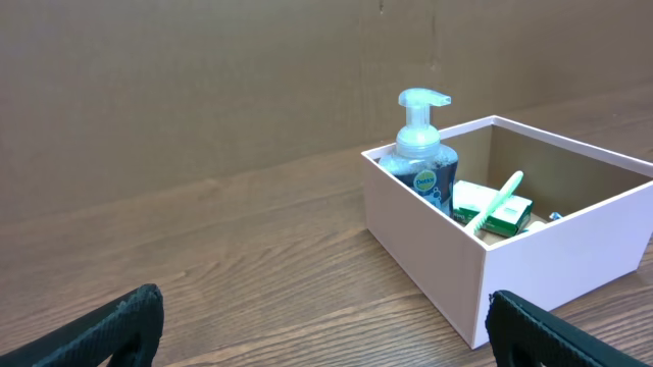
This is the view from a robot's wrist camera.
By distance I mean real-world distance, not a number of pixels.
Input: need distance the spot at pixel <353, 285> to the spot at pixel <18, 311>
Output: Approximately 36.9 centimeters.
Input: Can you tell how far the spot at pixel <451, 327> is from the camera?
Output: It's about 27.6 centimeters away.
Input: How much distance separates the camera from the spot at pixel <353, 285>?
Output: Maybe 33.1 centimeters.
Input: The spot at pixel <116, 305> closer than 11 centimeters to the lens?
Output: Yes.
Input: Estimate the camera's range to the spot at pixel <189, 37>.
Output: 49.5 centimeters.
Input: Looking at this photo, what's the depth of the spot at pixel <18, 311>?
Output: 36.2 centimeters from the camera.
